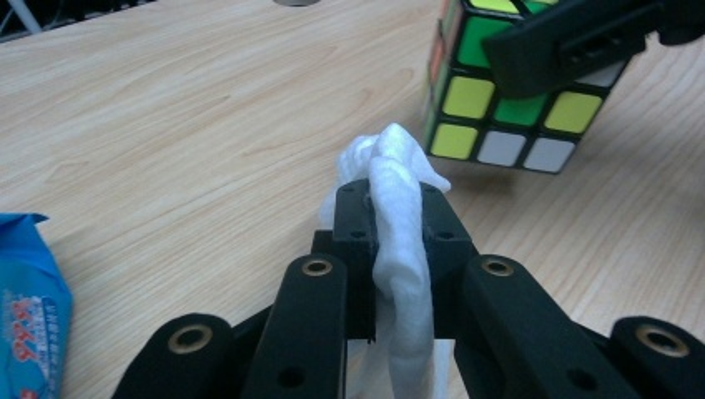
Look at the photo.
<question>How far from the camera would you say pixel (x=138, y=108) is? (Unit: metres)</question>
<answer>Its depth is about 0.234 metres.</answer>
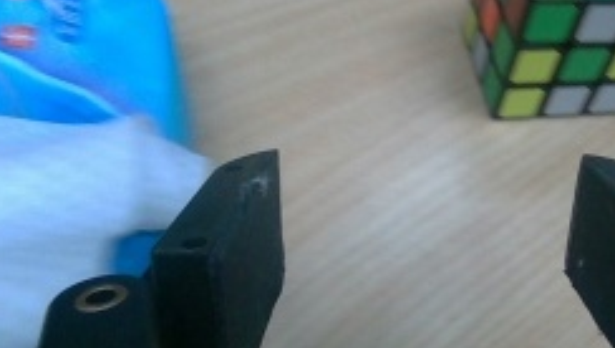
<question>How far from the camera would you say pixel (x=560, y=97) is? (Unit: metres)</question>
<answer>Its depth is about 0.199 metres.</answer>
